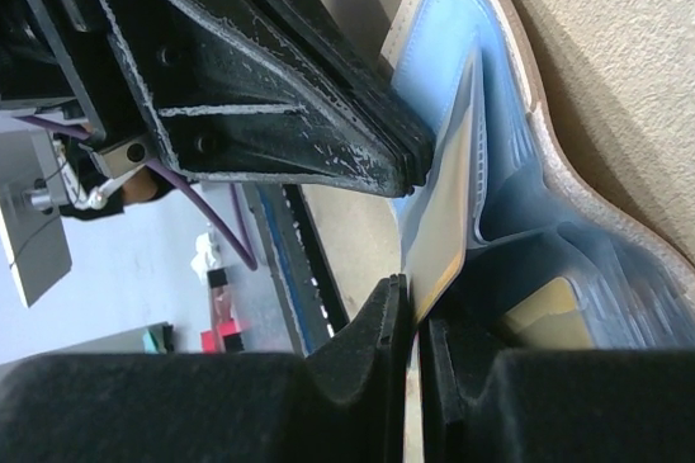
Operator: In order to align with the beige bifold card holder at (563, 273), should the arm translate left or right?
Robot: Right
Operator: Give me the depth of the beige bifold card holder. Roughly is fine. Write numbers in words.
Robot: One hundred thirteen millimetres
